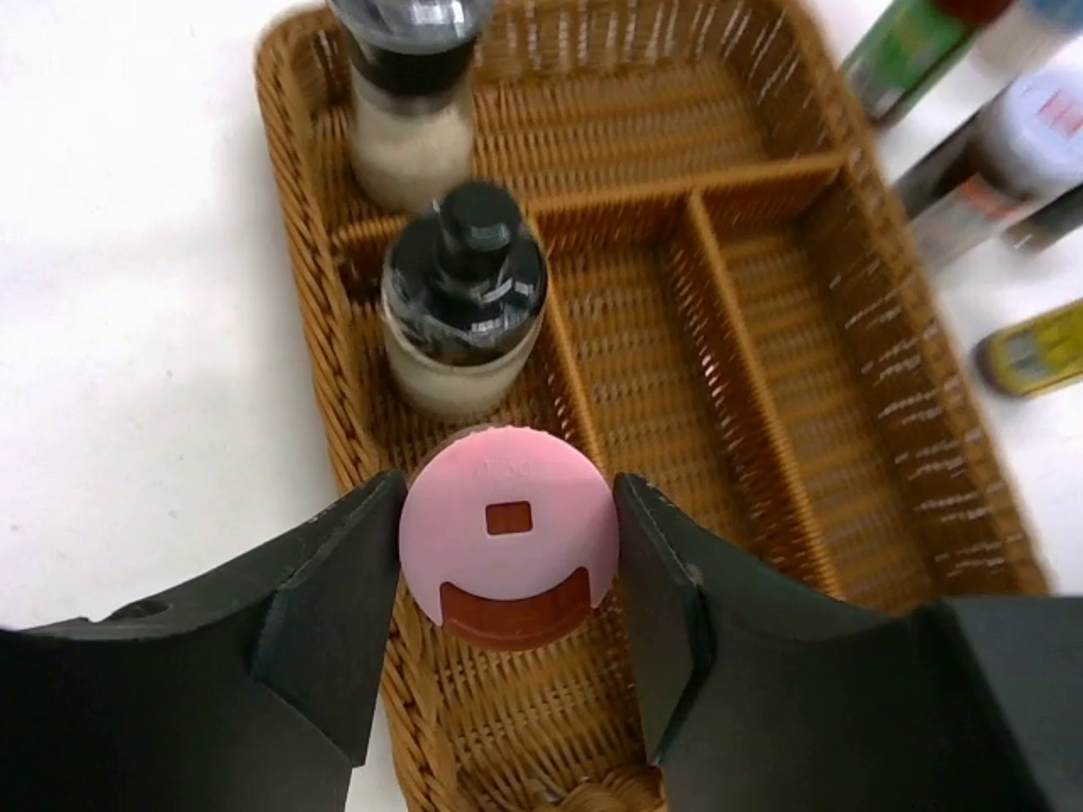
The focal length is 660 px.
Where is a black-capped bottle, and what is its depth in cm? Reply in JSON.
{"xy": [464, 291], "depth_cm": 22.0}
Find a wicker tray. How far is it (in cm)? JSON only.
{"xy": [742, 351], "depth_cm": 30.5}
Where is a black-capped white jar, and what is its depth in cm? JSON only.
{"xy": [412, 46], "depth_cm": 22.7}
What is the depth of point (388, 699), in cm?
24.5
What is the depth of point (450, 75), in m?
0.251
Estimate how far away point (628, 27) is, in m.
0.365
